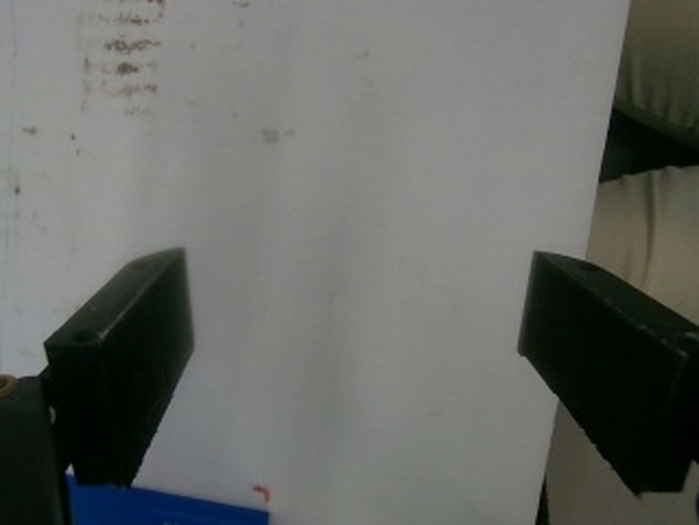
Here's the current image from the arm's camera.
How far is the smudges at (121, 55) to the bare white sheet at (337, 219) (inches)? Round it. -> Around 5 inches.
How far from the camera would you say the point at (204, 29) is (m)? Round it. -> Around 0.23 meters.
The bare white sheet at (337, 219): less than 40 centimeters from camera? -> Yes.
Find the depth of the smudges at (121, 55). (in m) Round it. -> Around 0.23 meters.
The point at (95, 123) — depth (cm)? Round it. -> Around 23 centimeters.
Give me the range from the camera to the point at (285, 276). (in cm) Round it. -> Around 24 centimeters.
